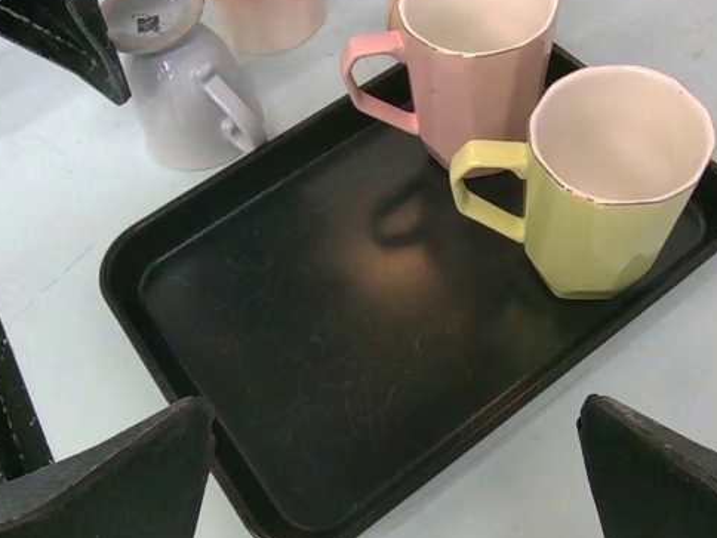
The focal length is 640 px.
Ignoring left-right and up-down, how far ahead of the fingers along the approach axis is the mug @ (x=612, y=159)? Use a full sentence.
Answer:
The remaining forward travel before the fingers are even with the mug @ (x=612, y=159) is 19.2 centimeters.
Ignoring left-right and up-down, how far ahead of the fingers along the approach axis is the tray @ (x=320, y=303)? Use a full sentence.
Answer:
The remaining forward travel before the fingers are even with the tray @ (x=320, y=303) is 18.2 centimeters.
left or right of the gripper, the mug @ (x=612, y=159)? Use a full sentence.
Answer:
For alignment with the mug @ (x=612, y=159), the direction of travel is right.
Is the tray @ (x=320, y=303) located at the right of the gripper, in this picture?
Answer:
no
